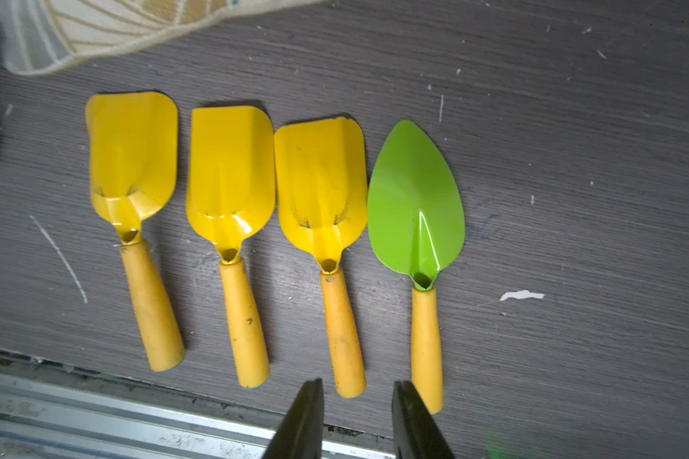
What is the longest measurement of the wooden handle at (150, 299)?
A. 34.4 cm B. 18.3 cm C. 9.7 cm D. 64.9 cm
C
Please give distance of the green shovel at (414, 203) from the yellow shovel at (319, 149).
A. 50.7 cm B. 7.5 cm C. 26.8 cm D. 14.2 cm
B
